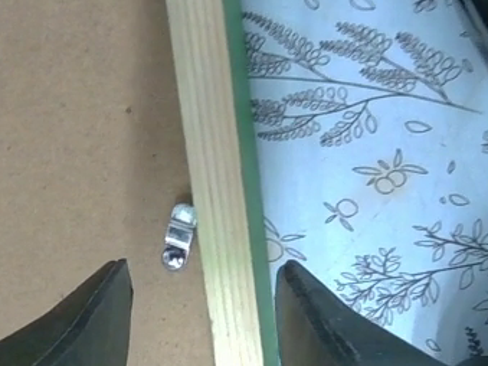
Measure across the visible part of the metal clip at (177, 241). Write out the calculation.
Actual span ~ 2.3 cm
Opposite edges: (170, 270), (188, 201)
Span in the image = sqrt((188 - 170)**2 + (270 - 201)**2) = 71 px
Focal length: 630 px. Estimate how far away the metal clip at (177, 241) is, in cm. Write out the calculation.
Depth = focal length * actual span / span in the image = 630 * 2.3 / 71 = 20.4 cm
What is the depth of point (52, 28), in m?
0.185
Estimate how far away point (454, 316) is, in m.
0.184
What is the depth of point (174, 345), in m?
0.202
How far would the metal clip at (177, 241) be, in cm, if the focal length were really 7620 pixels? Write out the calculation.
Depth = focal length * actual span / span in the image = 7620 * 2.3 / 71 = 246.8 cm
